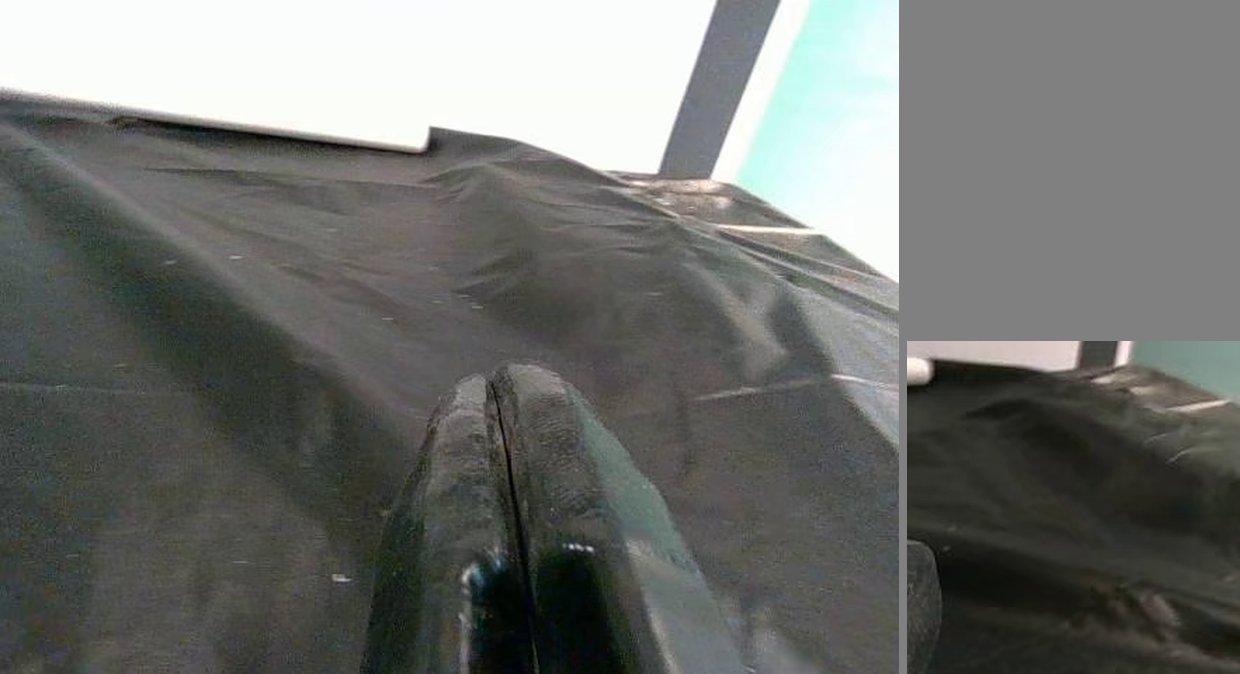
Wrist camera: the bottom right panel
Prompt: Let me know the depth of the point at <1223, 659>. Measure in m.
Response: Depth: 0.322 metres.

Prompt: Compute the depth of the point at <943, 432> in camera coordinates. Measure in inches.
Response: Looks like 20.1 inches.

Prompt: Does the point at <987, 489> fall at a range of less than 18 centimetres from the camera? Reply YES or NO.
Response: NO

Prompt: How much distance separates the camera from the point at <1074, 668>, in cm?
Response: Its depth is about 30.0 centimetres.

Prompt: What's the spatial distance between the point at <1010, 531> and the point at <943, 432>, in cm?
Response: Estimated: 16.0 centimetres.

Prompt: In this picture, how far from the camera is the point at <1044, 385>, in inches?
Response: It's about 25.3 inches away.

